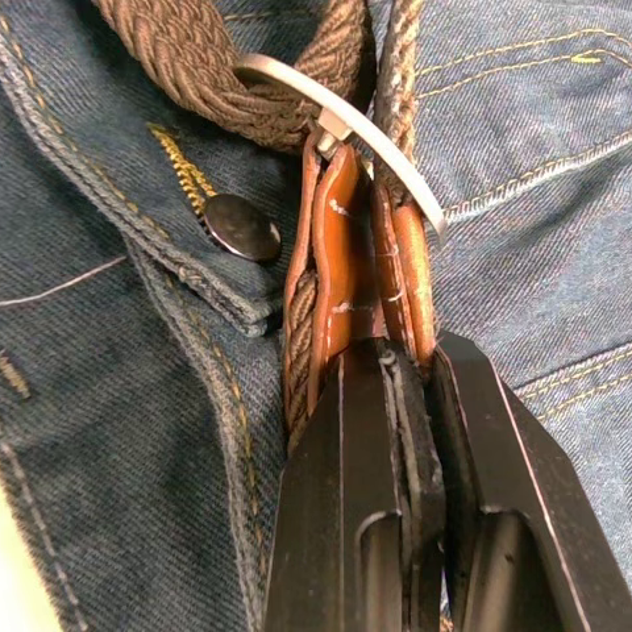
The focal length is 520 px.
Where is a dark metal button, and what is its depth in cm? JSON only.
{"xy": [242, 225], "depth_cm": 9.4}
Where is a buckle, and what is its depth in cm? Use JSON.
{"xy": [344, 124], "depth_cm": 8.2}
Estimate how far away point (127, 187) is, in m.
0.089
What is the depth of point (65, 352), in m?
0.090
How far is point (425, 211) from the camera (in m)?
0.084
